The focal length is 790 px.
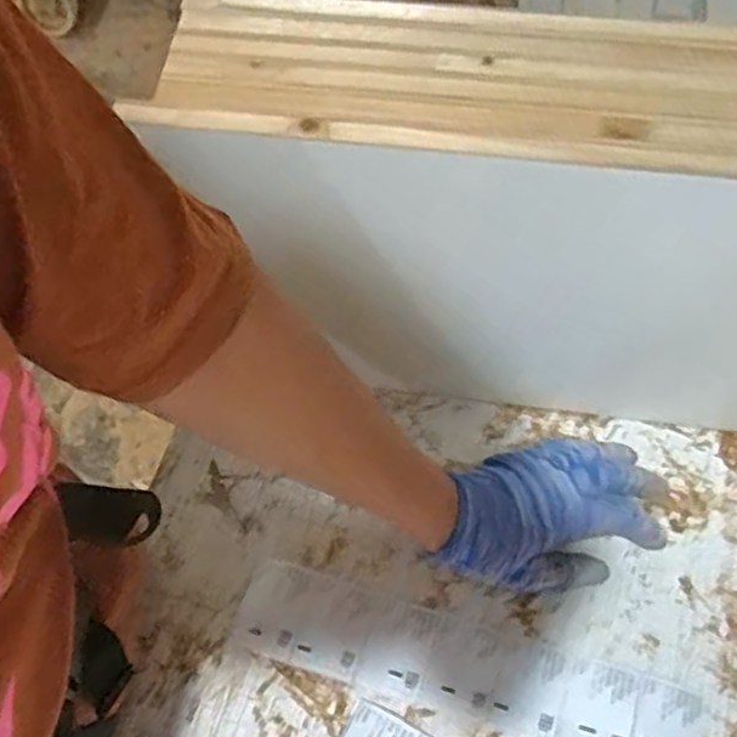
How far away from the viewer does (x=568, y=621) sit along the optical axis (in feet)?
1.58

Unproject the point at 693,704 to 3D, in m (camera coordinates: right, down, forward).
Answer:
(0.193, 0.200, 0.455)

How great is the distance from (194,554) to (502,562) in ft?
0.65

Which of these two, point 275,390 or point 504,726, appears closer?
point 275,390

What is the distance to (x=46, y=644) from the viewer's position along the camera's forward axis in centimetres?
30.9

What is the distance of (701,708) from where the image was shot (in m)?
0.45

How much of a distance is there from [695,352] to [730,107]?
15.4 cm

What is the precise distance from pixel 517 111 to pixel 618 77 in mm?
53

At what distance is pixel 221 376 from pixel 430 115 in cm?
16.2

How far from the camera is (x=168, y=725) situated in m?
0.44

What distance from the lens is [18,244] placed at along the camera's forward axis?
251 millimetres

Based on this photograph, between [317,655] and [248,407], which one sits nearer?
[248,407]

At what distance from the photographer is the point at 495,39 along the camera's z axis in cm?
42.6

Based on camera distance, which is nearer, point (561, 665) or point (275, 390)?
point (275, 390)

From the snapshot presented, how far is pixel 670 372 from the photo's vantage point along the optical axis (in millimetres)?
523

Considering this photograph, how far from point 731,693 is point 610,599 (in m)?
0.09

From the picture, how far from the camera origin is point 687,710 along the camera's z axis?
453 millimetres

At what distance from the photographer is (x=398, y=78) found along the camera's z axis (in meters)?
0.42

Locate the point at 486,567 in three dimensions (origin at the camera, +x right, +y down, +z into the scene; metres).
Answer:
(0.070, 0.120, 0.461)

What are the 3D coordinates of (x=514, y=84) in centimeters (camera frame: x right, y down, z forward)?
(6.9, -13.4, 41.4)

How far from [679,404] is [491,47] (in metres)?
0.26
